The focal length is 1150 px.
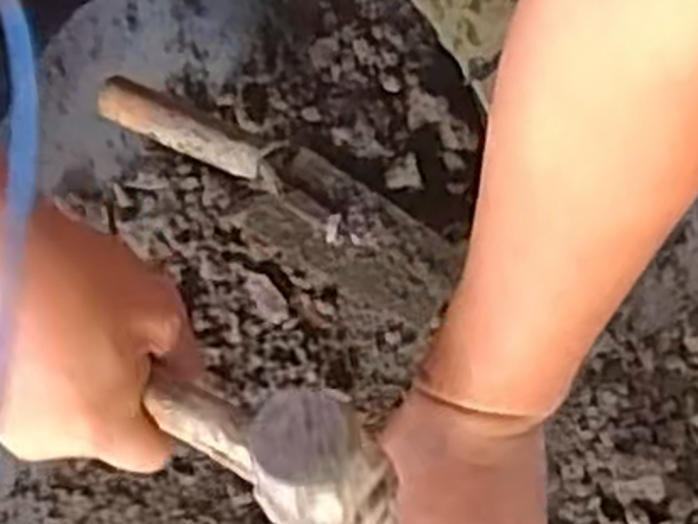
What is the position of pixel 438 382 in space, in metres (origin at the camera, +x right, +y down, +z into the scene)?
(0.039, 0.053, 0.507)

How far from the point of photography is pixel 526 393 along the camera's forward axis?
0.486 meters

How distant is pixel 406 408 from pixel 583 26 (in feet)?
0.699

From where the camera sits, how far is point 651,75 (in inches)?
14.23

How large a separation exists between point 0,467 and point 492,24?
37.1 cm

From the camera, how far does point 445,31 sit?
2.150 ft

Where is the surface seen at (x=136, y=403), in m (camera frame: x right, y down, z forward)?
(-0.083, 0.055, 0.448)

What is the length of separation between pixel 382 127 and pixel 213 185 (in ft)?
0.348

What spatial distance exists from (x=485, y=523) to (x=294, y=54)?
322 mm

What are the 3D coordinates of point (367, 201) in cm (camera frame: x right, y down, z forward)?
(1.1, -3.5, 66.2)

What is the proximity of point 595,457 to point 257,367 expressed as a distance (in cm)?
20.1

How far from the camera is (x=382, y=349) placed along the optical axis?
0.672 meters

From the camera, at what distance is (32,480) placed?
0.656m

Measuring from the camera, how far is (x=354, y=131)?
2.236 ft

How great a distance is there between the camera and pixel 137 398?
0.449m

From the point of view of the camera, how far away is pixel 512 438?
1.698 feet

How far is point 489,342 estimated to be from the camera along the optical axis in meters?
0.475
